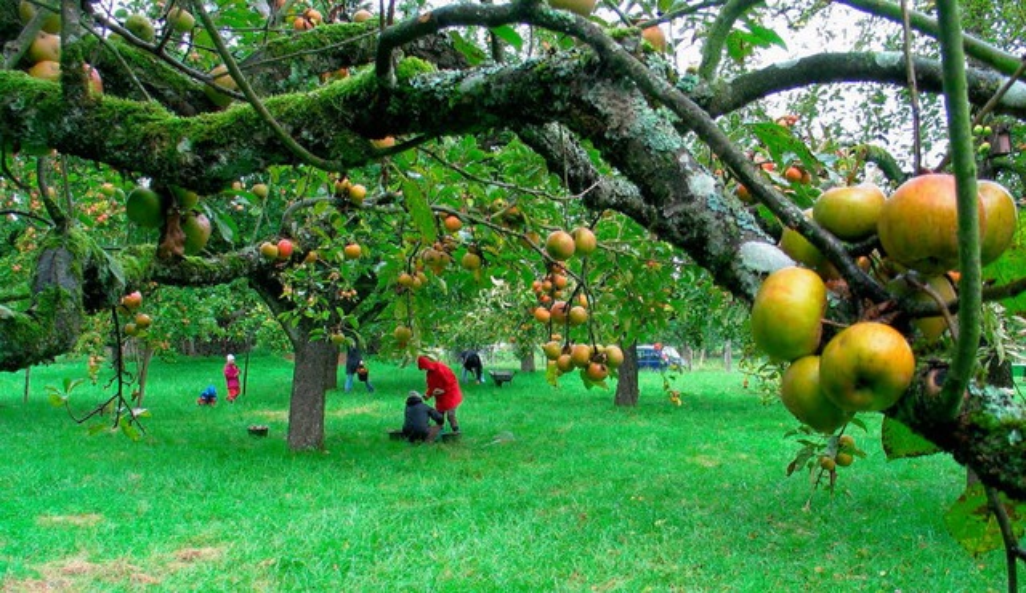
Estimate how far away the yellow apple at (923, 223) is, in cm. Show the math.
Opposite edges: (926, 173), (926, 273)
Real span ~ 8.8 cm
Span in pixels = 273 - 173 = 100 px
Focal length ~ 740 px
Distance from the camera = focal length * real span / span in pixels = 740 * 8.8 / 100 = 65.1 cm
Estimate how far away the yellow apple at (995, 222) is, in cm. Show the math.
Opposite edges: (987, 179), (991, 263)
Real span ~ 7.6 cm
Span in pixels = sqrt((991 - 987)**2 + (263 - 179)**2) = 84 px
Distance from the camera = focal length * real span / span in pixels = 740 * 7.6 / 84 = 67.0 cm
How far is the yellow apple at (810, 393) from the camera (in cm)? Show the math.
Opposite edges: (791, 363), (831, 434)
Real span ~ 8.2 cm
Span in pixels = sqrt((831 - 791)**2 + (434 - 363)**2) = 81 px
Distance from the camera = focal length * real span / span in pixels = 740 * 8.2 / 81 = 74.9 cm
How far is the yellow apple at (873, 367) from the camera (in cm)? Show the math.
Opposite edges: (819, 367), (915, 367)
Real span ~ 8.3 cm
Span in pixels = 915 - 819 = 96 px
Distance from the camera = focal length * real span / span in pixels = 740 * 8.3 / 96 = 64.0 cm
